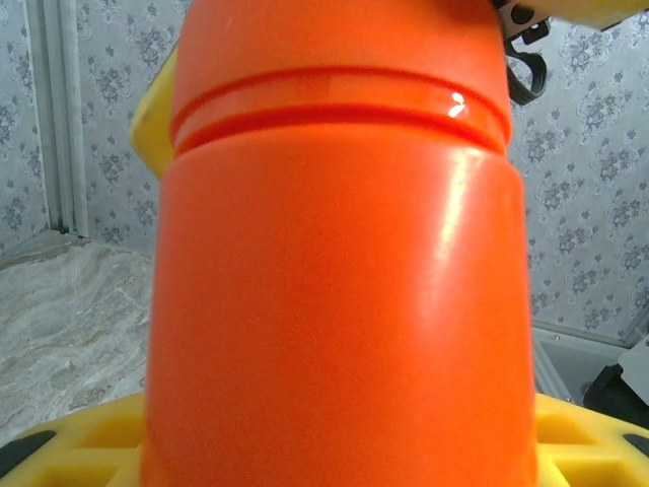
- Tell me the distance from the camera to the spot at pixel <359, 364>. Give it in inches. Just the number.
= 1.8
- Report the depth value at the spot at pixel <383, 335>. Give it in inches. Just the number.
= 1.8
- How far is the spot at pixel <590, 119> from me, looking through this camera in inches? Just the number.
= 22.0
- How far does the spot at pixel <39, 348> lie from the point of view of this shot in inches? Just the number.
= 16.7
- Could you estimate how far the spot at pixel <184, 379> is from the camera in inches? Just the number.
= 2.0
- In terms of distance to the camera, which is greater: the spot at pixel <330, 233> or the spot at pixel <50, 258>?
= spot at pixel <50, 258>
